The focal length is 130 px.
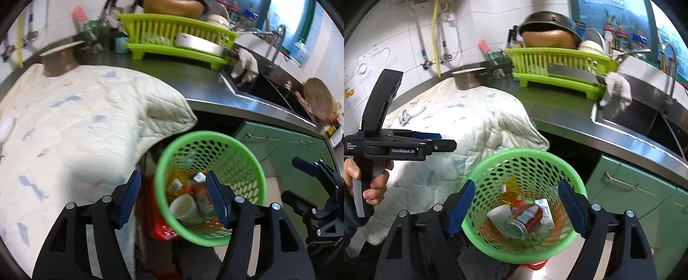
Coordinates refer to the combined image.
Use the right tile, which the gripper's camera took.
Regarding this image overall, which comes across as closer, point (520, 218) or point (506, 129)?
point (520, 218)

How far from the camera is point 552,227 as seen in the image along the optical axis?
331 millimetres

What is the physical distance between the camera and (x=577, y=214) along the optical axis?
0.071m

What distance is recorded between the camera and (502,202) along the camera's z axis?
0.407 m

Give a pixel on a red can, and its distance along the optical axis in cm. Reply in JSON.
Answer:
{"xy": [526, 215], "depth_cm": 29.2}

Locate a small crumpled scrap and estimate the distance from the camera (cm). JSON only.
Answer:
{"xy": [405, 115], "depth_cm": 41.1}

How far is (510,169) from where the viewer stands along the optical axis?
1.221 ft

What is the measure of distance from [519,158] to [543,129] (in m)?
0.101

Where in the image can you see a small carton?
(545, 207)

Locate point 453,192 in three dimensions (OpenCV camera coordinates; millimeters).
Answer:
(-171, 126, 322)

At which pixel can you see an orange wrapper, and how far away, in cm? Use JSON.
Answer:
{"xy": [510, 187], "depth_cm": 36.0}

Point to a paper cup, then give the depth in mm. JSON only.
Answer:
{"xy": [498, 216], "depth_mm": 323}

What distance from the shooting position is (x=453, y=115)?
38.2 cm

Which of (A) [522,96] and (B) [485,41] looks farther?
(B) [485,41]

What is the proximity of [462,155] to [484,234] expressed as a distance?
201mm

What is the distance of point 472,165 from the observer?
367 millimetres

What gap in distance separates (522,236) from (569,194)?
242mm

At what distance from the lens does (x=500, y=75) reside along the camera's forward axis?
0.689m

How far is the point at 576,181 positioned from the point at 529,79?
1.423ft

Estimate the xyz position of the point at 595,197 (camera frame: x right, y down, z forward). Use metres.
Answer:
(0.280, 0.179, 0.375)

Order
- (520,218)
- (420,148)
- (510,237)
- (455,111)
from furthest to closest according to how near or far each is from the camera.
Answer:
1. (455,111)
2. (510,237)
3. (520,218)
4. (420,148)

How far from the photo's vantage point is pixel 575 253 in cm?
59.6
